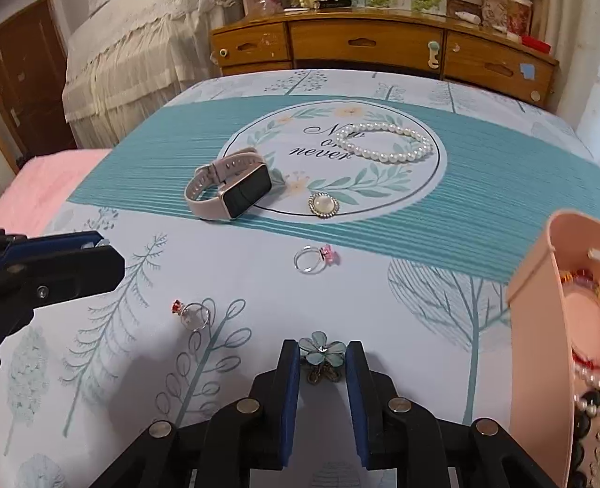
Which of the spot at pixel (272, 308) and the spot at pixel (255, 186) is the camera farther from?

I think the spot at pixel (255, 186).

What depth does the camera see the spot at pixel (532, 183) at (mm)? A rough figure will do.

It's about 188 mm away.

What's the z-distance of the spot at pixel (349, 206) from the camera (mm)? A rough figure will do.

It's about 189 mm away.

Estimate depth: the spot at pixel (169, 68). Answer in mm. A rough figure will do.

Roughly 961 mm from the viewpoint.

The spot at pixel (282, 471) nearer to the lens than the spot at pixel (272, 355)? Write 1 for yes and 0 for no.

1

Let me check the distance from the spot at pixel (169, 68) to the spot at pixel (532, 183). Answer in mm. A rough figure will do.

Around 1281 mm.

